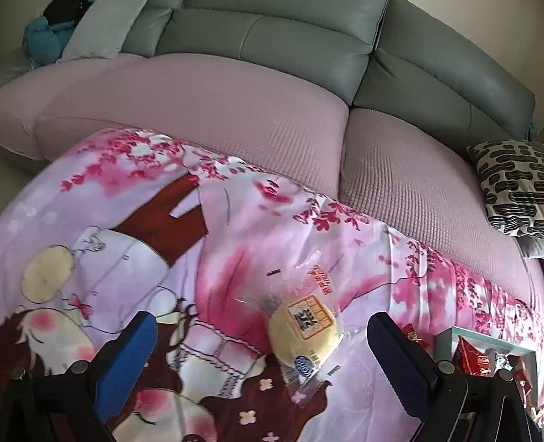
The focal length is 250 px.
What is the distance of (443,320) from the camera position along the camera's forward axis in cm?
23.6

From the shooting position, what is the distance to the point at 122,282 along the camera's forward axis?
18.0cm

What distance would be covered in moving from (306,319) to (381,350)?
8.5 cm

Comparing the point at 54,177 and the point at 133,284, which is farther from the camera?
the point at 54,177

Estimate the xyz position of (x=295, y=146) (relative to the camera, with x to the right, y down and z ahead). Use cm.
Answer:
(4.1, -13.0, 42.2)

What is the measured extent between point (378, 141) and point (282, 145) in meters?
0.27

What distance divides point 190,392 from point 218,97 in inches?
20.36

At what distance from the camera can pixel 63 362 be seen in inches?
4.88

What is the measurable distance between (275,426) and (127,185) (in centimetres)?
28.5

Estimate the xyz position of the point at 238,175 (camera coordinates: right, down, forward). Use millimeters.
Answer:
(-41, -57, 309)

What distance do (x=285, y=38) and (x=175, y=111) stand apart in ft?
1.76

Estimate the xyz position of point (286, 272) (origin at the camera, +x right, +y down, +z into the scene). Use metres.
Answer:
(0.014, 0.049, 0.235)

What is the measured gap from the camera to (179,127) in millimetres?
383

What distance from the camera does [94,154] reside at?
275 millimetres

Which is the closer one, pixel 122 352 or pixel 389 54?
pixel 122 352

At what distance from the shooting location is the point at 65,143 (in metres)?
0.41

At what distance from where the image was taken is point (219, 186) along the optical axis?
287 millimetres

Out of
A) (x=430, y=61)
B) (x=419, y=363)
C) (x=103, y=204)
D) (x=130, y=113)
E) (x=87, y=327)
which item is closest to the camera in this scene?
(x=419, y=363)

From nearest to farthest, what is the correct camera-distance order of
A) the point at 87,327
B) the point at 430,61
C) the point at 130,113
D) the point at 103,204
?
the point at 87,327 < the point at 103,204 < the point at 130,113 < the point at 430,61

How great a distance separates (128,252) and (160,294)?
50mm

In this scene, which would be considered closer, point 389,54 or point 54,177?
point 54,177

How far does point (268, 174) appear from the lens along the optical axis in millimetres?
333

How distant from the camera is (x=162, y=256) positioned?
20.6 centimetres
